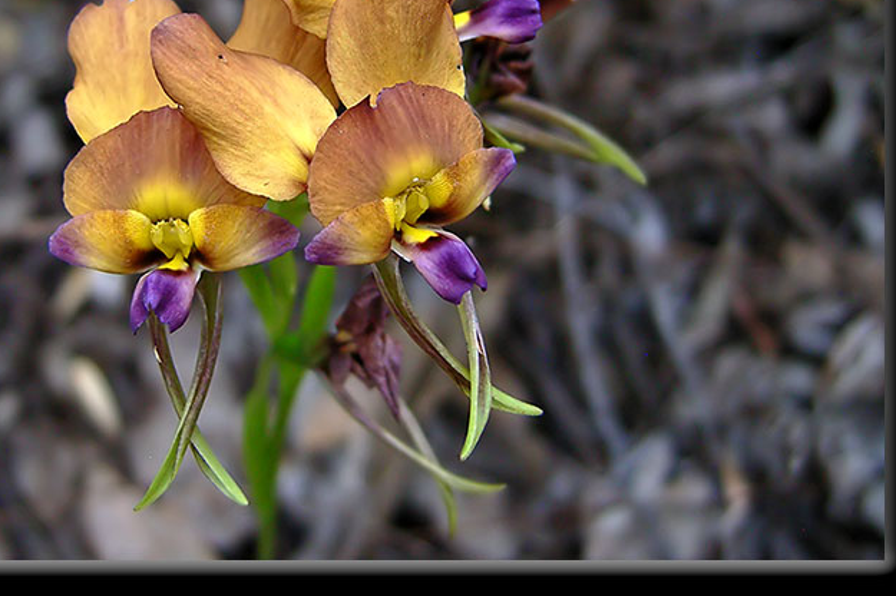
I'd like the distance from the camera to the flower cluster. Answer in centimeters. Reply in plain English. Roughly 13 cm from the viewpoint.
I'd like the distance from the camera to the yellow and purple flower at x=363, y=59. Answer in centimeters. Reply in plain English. Roughly 13 cm from the viewpoint.
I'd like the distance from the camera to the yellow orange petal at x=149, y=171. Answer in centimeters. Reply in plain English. Roughly 13 cm from the viewpoint.
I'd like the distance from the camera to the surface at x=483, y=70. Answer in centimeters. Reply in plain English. Roughly 15 cm from the viewpoint.
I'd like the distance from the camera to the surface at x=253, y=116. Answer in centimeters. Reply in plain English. Roughly 12 cm from the viewpoint.
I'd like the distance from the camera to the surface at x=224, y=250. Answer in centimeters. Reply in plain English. Roughly 13 cm from the viewpoint.
